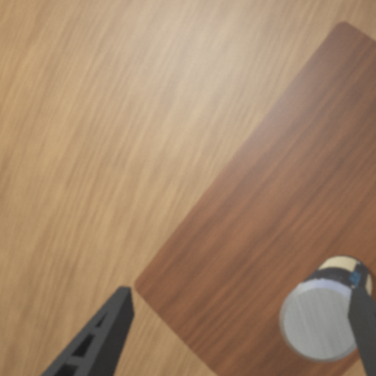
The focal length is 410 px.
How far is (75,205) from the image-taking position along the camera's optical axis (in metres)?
0.485

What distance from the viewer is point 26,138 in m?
0.533

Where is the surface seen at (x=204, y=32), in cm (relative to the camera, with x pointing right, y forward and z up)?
(1.5, 41.8, 16.5)

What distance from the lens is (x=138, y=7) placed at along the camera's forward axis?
461 mm

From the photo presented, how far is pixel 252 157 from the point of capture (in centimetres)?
38.8

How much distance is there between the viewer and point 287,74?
0.376 meters

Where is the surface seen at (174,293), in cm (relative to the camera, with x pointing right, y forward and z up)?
(-1.5, 42.0, -11.0)

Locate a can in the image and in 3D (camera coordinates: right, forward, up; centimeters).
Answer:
(323,310), at (7.8, 22.4, -7.3)

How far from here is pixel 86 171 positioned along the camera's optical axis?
1.574 ft

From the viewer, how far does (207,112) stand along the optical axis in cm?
41.2

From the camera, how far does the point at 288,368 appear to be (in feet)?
1.188
